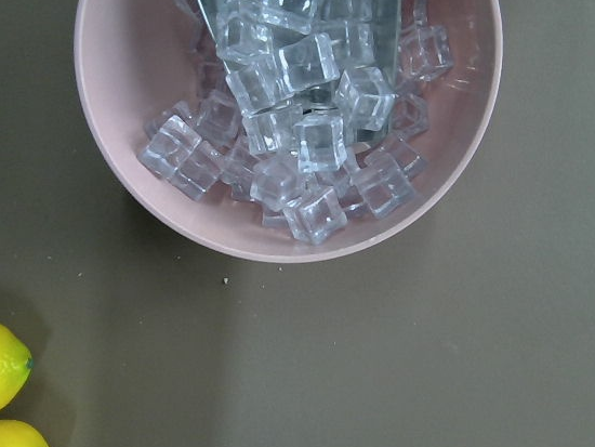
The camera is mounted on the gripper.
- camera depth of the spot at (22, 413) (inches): 14
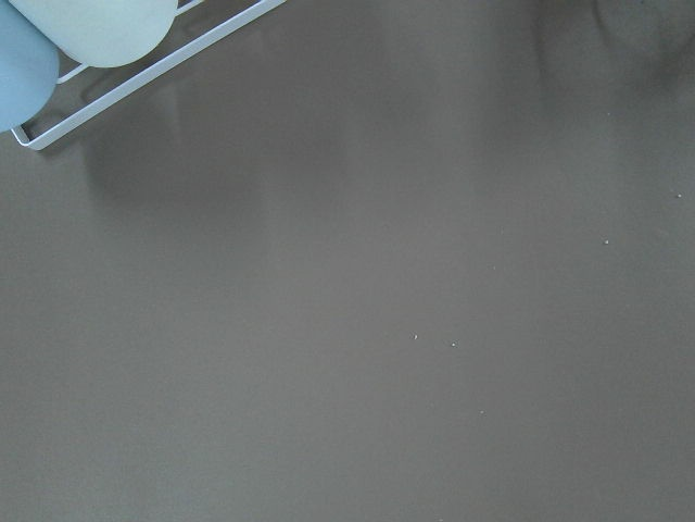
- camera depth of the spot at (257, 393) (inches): 14
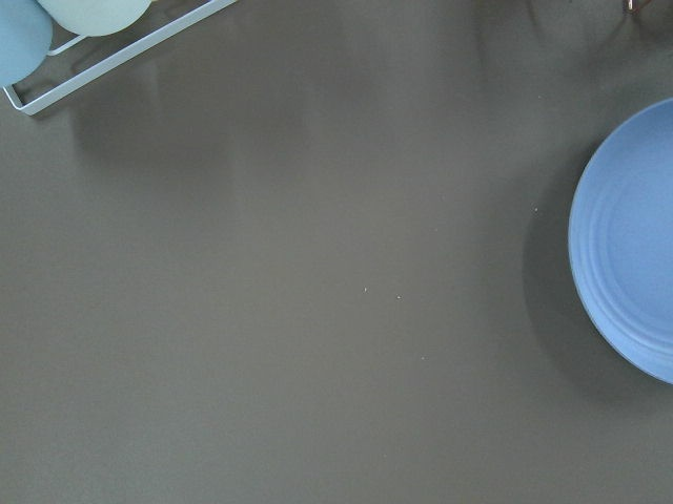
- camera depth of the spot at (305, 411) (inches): 15
